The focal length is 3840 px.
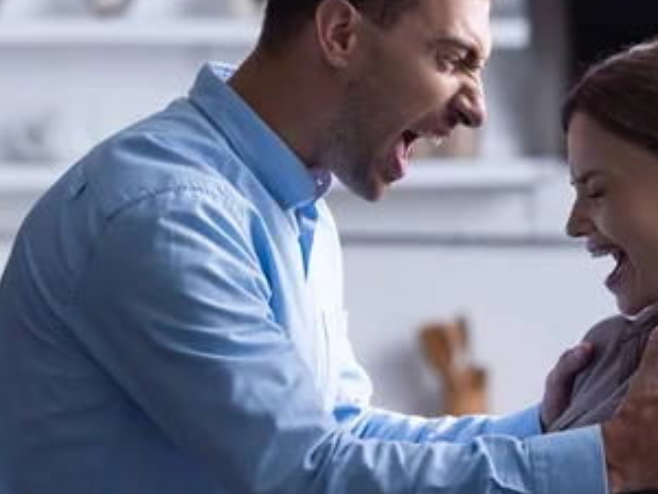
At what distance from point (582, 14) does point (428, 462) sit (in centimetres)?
581

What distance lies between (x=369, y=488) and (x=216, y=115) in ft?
2.07

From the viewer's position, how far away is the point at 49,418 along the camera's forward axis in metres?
3.88

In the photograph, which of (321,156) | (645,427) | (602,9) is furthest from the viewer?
(602,9)

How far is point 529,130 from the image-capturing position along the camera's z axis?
9674 mm

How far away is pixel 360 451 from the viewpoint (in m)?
3.60

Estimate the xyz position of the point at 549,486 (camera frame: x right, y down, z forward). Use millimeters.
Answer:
(201, 218, 3505)

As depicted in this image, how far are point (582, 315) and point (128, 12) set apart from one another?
1403 millimetres

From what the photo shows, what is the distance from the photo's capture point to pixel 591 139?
12.3 feet

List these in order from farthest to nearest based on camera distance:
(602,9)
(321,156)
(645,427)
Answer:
(602,9) > (321,156) > (645,427)

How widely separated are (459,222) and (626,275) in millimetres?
5898

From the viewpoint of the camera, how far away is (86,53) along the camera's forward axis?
9.94 meters

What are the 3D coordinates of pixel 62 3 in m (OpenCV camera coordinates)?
(-0.69, -0.63, 9.99)

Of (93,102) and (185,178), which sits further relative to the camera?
(93,102)

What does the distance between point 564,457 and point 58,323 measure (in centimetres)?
60

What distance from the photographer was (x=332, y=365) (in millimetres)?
4481

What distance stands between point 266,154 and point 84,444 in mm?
392

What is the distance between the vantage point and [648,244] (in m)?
3.75

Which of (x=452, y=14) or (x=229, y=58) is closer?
(x=452, y=14)

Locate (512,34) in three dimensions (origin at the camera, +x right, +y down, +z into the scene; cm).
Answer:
(44, -51, 923)

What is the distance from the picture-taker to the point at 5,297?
3953mm

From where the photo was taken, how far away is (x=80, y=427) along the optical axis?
3.87m
